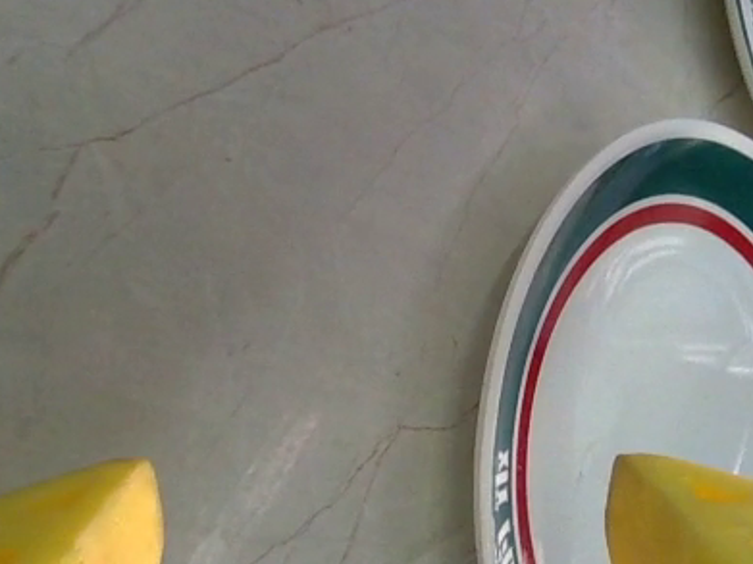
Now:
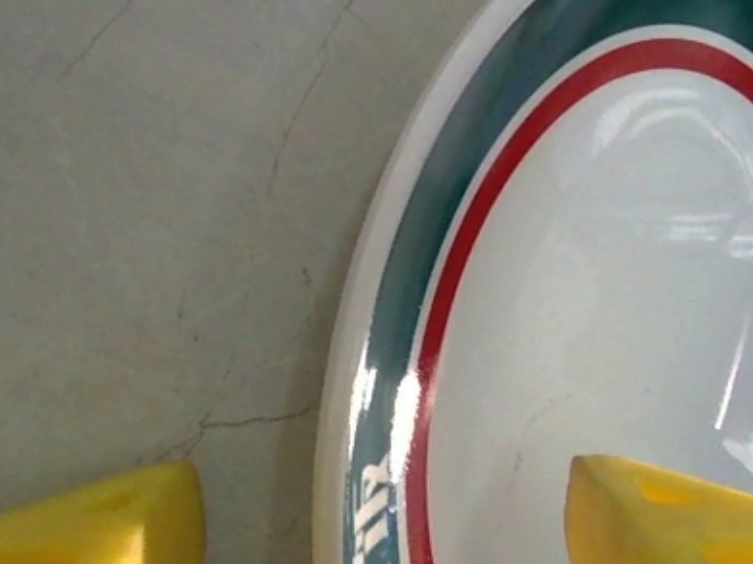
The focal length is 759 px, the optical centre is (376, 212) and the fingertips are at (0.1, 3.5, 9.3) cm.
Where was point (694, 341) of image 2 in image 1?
[698, 411]
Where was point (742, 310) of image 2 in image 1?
[733, 391]
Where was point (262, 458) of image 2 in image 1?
[428, 451]
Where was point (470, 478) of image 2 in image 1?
[552, 480]
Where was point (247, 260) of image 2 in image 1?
[424, 329]
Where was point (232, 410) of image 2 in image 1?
[414, 420]
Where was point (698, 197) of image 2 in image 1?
[697, 309]
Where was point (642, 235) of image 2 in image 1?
[662, 334]
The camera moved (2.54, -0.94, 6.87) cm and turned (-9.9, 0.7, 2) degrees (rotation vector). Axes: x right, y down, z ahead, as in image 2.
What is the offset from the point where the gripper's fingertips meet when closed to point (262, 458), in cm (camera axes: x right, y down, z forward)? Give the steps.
Same point in image 1: (428, 451)
Lens distortion: small
Without the rotation = (428, 451) rotated by (9.9, -0.7, -2) degrees = (423, 311)
Parallax in x = 423 − 262 = 161 px
Pixels from centre = 423 − 376 = 47 px
Depth = (focal length × move right − pixels from centre × move ahead) / parallax = (759 × 2.54 − 47 × 6.87) / 161 = (1927.86 − 322.89) / 161 = 1604.97 / 161 = 10.0 cm
Right of the camera = (x − centre x) × depth / focal length = (262 − 376) × 10.0 / 759 = -1.5 cm
Down from the camera = (y − centre y) × depth / focal length = (458 − 212) × 10.0 / 759 = 3.2 cm
Offset = (right, down, depth) − fingertips = (-1.5, 3.2, 10.0) − (0.1, 3.5, 9.3) = (-1.6, -0.3, 0.7) cm
If I closed now, would that point be between the fingertips? maybe
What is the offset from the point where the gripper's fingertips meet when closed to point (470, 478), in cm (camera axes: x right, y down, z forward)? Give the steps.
Same point in image 1: (552, 480)
Lens distortion: small
Without the rotation = (552, 480) rotated by (9.9, -0.7, -2) degrees = (541, 333)
Parallax in y = 333 − 478 = -145 px
Pixels from centre = 333 − 212 = 121 px
Depth = (focal length × move down − pixels from centre × move ahead) / parallax = (759 × (-0.94) − 121 × 6.87) / (-145) = (-713.46 − 831.27) / (-145) = -1544.73 / (-145) = 10.7 cm
Right of the camera = (x − centre x) × depth / focal length = (470 − 376) × 10.7 / 759 = 1.3 cm
Down from the camera = (y − centre y) × depth / focal length = (478 − 212) × 10.7 / 759 = 3.7 cm
Offset = (right, down, depth) − fingertips = (1.3, 3.7, 10.7) − (0.1, 3.5, 9.3) = (1.2, 0.2, 1.4) cm
If I closed now, would that point be between the fingertips? maybe
